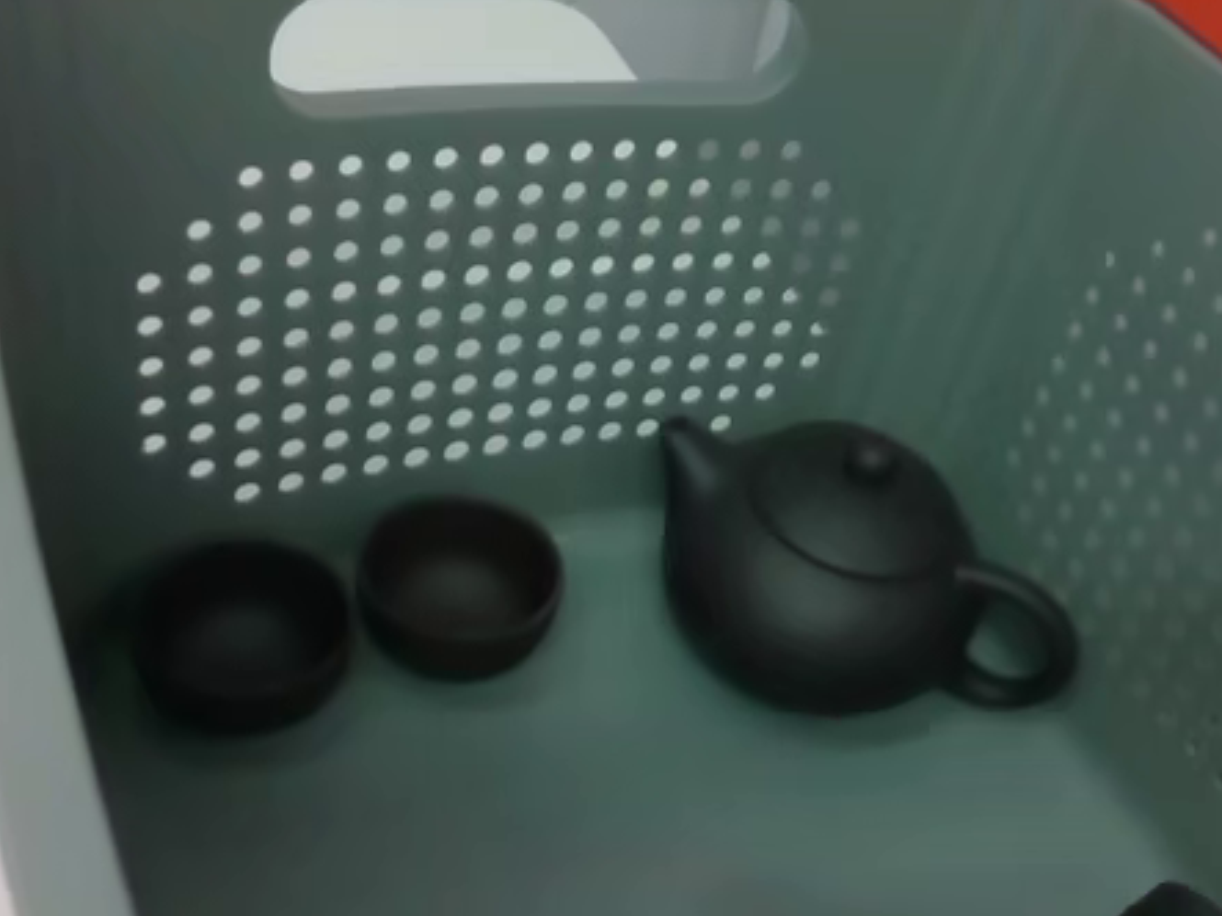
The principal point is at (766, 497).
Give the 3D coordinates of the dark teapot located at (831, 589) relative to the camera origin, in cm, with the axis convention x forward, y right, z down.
38.8, 1.6, 2.0

